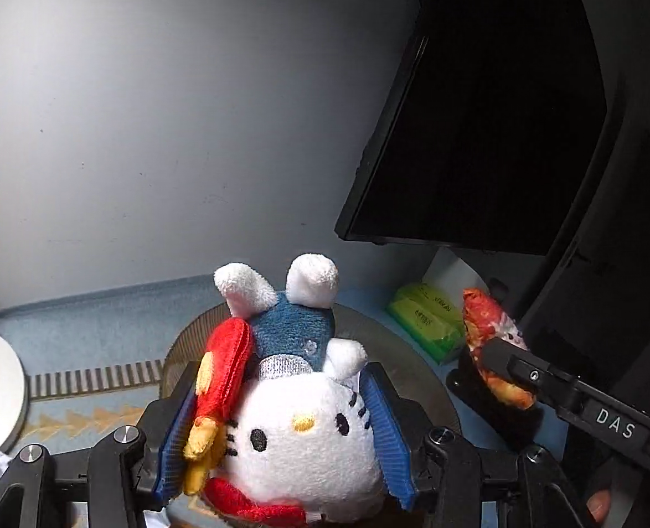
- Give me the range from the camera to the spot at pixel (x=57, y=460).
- 5.6 cm, roughly.
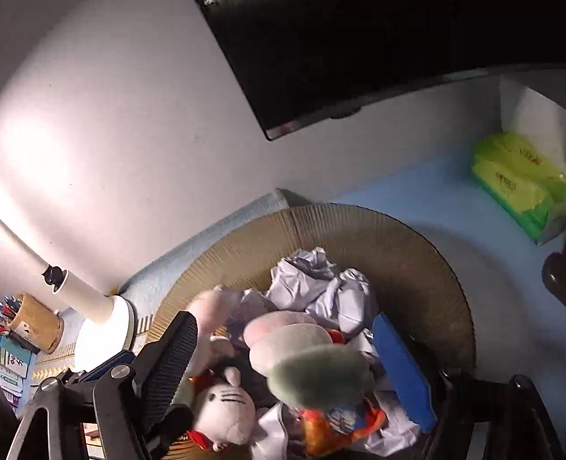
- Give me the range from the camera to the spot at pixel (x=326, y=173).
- 34.4 cm, roughly.
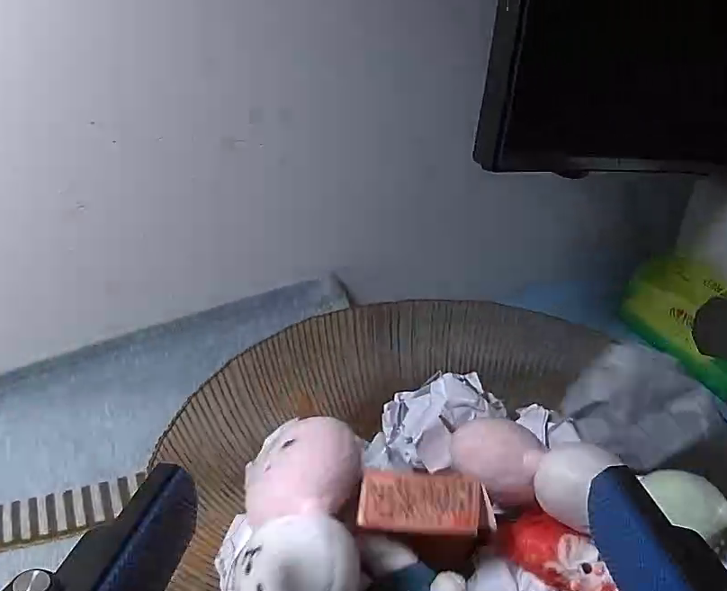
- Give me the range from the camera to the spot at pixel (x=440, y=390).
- 25.2 cm, roughly.
